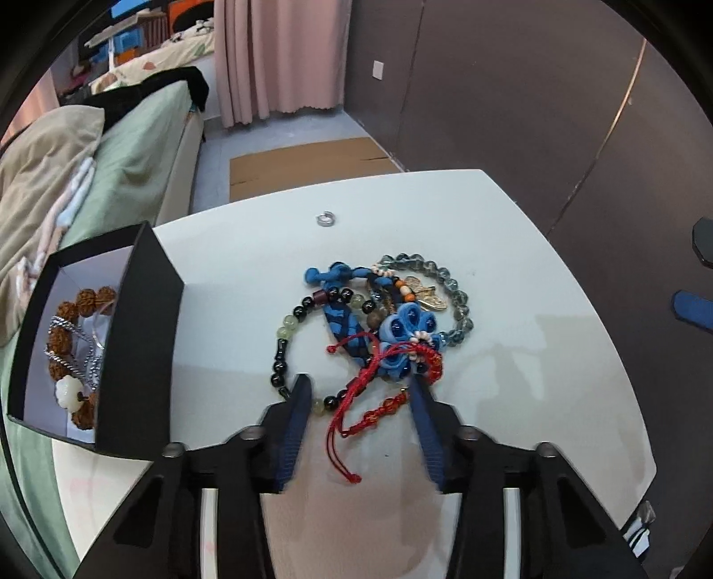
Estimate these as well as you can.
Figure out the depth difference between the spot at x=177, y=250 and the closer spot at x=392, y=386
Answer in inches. 1.4
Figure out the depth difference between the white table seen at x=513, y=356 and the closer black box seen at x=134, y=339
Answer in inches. 2.2
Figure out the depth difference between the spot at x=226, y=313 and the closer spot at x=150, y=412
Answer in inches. 2.1
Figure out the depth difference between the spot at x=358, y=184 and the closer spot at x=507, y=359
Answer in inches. 2.8
